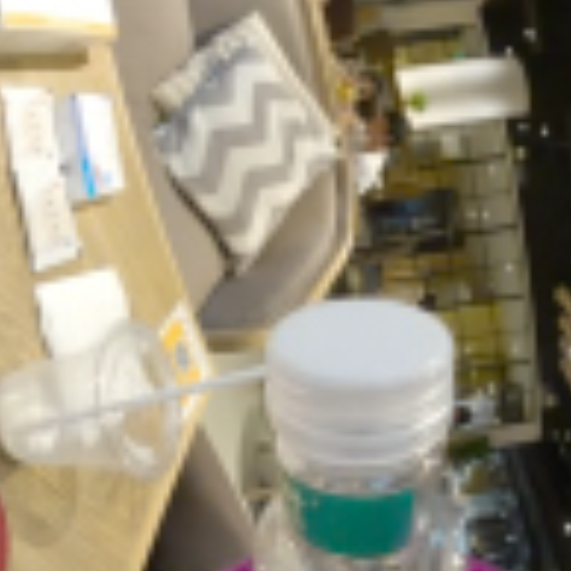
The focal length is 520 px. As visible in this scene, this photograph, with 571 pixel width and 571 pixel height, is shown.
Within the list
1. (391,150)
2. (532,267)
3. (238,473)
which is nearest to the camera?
(238,473)

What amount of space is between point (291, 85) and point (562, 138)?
14.905 ft

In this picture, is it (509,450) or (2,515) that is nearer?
(2,515)

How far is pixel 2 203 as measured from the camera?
322 mm

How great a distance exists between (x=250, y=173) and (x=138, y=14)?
18.17 inches

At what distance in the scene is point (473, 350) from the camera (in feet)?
19.274

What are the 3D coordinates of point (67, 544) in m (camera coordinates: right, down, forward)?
(-0.163, 0.175, 0.309)

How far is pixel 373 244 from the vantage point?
5840 mm

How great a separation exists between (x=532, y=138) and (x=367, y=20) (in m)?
2.276

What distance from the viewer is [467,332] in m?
5.842

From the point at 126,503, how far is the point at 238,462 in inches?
80.67

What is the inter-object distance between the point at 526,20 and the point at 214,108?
189.81 inches

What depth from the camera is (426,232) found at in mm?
5746

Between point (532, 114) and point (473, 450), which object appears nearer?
point (532, 114)

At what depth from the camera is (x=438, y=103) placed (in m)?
4.736

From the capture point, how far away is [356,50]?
3.929 metres

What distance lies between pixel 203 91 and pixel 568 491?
6.097 metres

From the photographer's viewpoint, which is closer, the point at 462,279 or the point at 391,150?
the point at 391,150

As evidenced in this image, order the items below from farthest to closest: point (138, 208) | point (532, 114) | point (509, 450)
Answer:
point (509, 450) → point (532, 114) → point (138, 208)

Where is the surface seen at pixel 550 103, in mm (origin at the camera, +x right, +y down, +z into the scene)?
(2575, -1952, 4497)

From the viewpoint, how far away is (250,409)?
265.8cm

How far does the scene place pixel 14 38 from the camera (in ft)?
0.954

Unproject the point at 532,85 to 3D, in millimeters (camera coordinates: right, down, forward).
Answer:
(2368, -2105, 4471)
